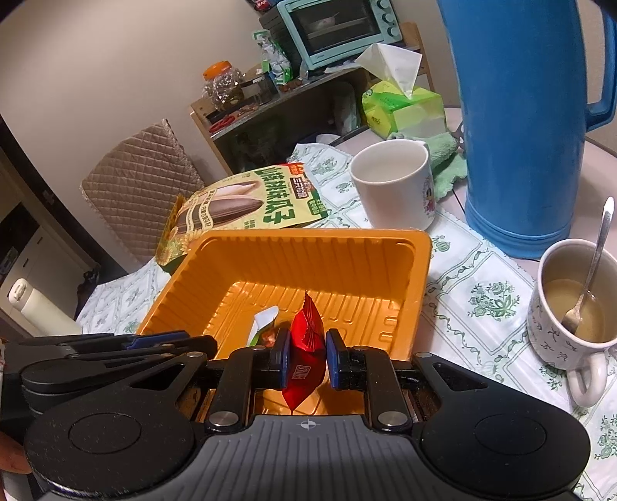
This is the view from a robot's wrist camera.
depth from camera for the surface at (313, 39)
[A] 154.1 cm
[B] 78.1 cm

B

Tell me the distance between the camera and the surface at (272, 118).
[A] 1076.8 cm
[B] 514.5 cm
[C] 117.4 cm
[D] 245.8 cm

C

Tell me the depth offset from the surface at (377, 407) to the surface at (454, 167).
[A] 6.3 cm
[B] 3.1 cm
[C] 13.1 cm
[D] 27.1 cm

D

